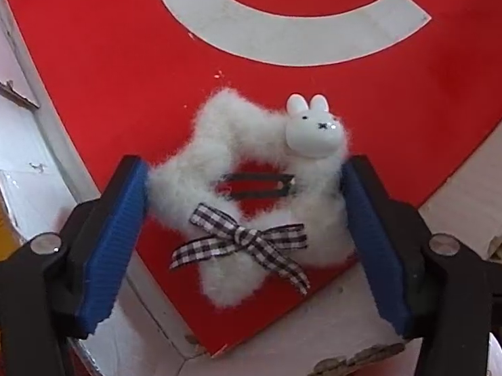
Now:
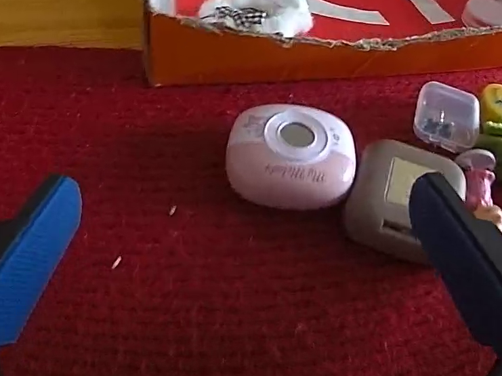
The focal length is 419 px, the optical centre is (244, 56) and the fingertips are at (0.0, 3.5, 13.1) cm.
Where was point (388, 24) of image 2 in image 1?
[430, 18]
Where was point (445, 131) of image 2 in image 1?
out of view
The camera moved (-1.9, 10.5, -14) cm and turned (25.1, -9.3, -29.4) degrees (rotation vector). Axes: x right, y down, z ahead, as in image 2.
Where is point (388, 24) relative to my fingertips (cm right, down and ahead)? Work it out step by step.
Match in image 1: (430, 18)
Lens distortion: noticeable, but triangulation still works here
Without the rotation = (430, 18) rotated by (-25.1, 9.3, 29.4) degrees = (486, 348)
Shift in y = 348 − 24 = 324 px
Pixels from centre = 348 − 56 = 292 px
Depth = (focal length × move down − pixels from centre × move ahead) ÷ shift = (419 × 10.5 − 292 × (-14)) ÷ 324 = (4399.5 − (-4088)) ÷ 324 = 8487.5 ÷ 324 = 26.2 cm
Right of the camera ≈ 9.4 cm
Down from the camera ≈ -2.1 cm
Offset = (right, down, depth) − fingertips = (9.4, -2.1, 26.2) − (0.0, 3.5, 13.1) = (9.4, -5.6, 13.1) cm
Between the fingers? no
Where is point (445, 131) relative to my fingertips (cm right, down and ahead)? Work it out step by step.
Match in image 1: out of view, so can't triangulate
Depth by eye ≈ 18.4 cm
Right of the camera ≈ 9.7 cm
Down from the camera ≈ 3.6 cm
Offset = (right, down, depth) − fingertips = (9.7, 3.6, 18.4) − (0.0, 3.5, 13.1) = (9.7, 0.1, 5.3) cm
Between the fingers? no
